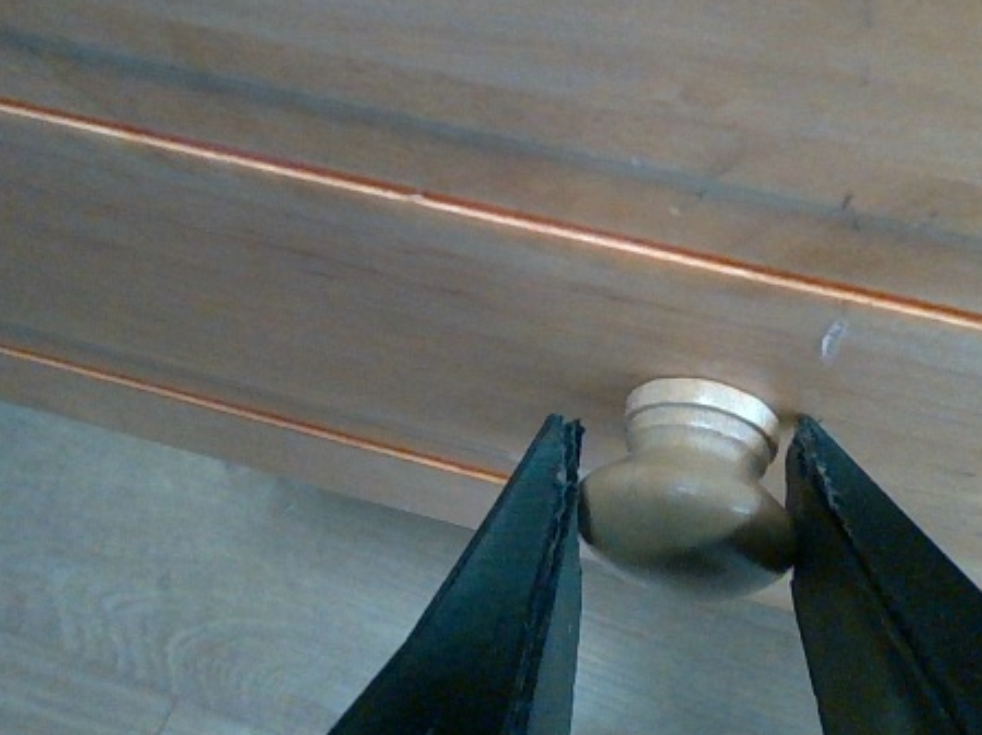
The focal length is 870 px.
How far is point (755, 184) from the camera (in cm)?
7.2
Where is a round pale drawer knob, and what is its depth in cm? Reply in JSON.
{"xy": [698, 504], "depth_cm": 8.5}
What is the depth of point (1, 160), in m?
0.089
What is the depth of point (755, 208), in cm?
7.5
